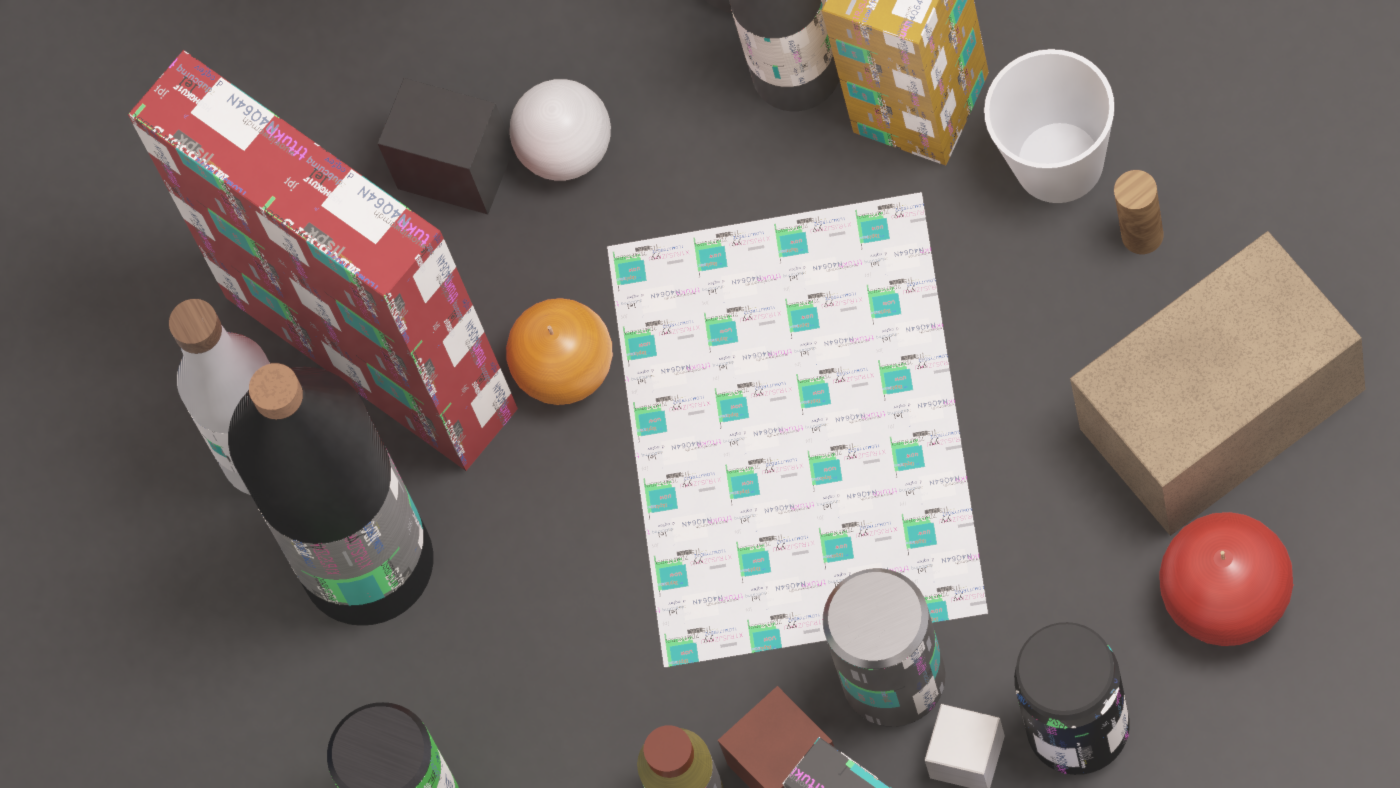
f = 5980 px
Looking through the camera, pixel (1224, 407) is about 375 cm away.
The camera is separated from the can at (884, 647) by 368 cm.
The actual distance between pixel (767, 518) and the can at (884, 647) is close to 20 cm.
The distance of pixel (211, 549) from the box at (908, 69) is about 55 cm.
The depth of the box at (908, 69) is 380 cm.
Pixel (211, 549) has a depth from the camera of 390 cm.
